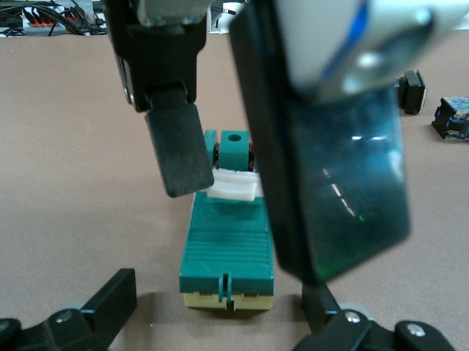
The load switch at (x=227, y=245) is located 1.5 in from the end effector's fingertips.
